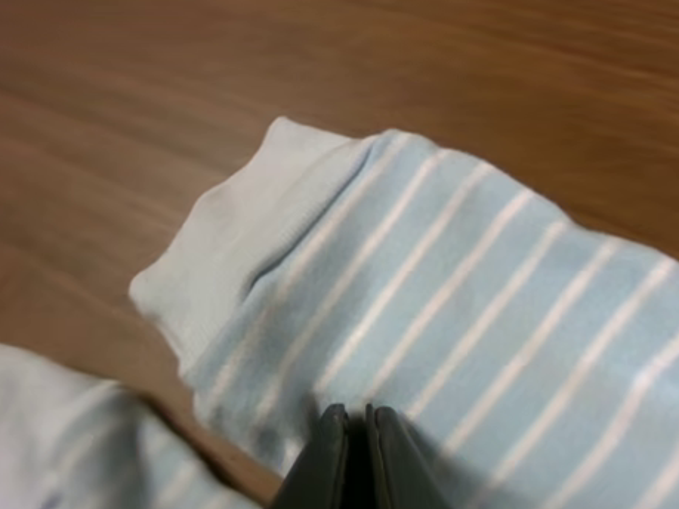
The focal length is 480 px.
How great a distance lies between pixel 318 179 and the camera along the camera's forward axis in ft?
0.392

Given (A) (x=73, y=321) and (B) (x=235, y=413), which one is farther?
(A) (x=73, y=321)

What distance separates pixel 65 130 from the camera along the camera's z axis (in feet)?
0.516

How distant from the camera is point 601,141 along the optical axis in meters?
0.109

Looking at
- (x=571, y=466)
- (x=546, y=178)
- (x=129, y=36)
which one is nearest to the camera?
(x=571, y=466)

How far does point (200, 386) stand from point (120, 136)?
0.084 m

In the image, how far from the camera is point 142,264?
0.131 metres

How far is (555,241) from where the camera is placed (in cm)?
10.1

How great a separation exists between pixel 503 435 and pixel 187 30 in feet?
0.498

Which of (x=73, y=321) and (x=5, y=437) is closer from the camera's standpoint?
(x=5, y=437)

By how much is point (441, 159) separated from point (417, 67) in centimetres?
3.3

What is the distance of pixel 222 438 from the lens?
0.109 meters

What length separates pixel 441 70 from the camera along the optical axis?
5.01 inches

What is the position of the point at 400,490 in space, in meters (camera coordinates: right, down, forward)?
(0.008, 0.030, 0.061)

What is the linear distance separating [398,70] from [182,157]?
0.217 ft

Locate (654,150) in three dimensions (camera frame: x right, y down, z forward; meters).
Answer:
(0.072, -0.024, 0.105)

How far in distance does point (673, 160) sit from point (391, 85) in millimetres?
71

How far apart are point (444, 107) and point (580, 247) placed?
0.050 metres

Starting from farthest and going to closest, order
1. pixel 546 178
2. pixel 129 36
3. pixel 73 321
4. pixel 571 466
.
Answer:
1. pixel 129 36
2. pixel 73 321
3. pixel 546 178
4. pixel 571 466

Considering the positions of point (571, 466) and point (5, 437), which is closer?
point (571, 466)

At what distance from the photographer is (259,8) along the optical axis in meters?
0.154

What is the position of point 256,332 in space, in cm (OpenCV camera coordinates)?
(-1.9, 1.8, 11.2)

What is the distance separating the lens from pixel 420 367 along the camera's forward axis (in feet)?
0.336
